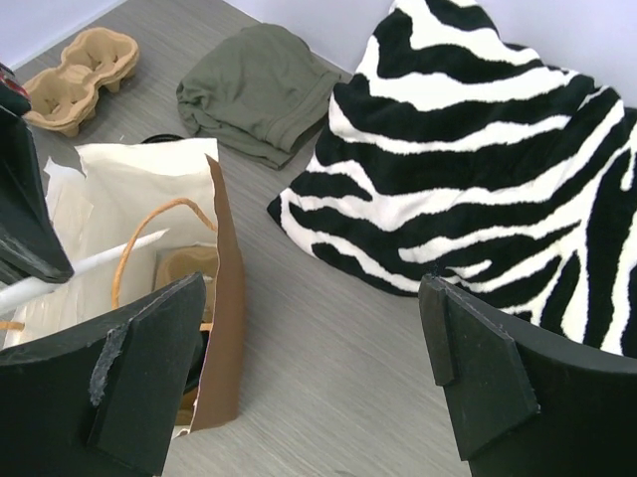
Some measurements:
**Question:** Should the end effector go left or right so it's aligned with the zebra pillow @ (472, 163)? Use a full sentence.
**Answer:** In this image, the zebra pillow sits on the gripper's right.

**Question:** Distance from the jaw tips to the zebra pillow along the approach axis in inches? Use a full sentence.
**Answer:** Along the gripper's pointing direction, the zebra pillow lies ahead of the fingertips by 10.4 inches.

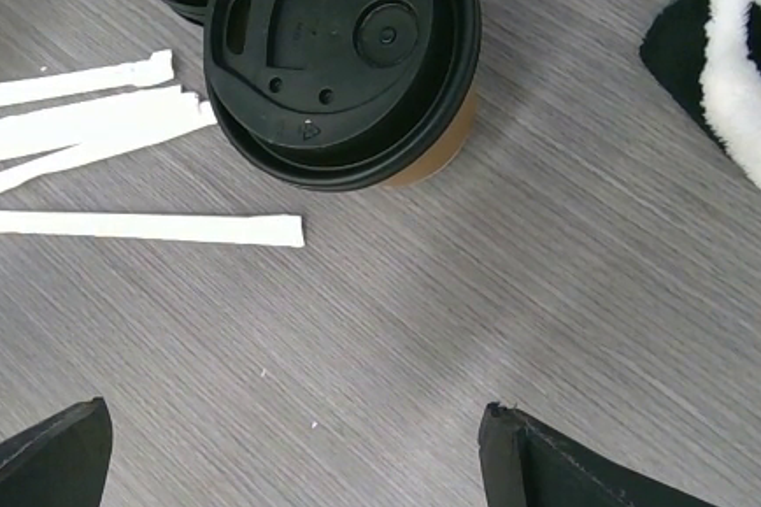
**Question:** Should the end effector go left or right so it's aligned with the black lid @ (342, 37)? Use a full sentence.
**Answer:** In this image, the black lid @ (342, 37) sits on the gripper's right.

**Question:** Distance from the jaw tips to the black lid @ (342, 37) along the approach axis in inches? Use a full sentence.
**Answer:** Along the gripper's pointing direction, the black lid @ (342, 37) lies ahead of the fingertips by 4.4 inches.

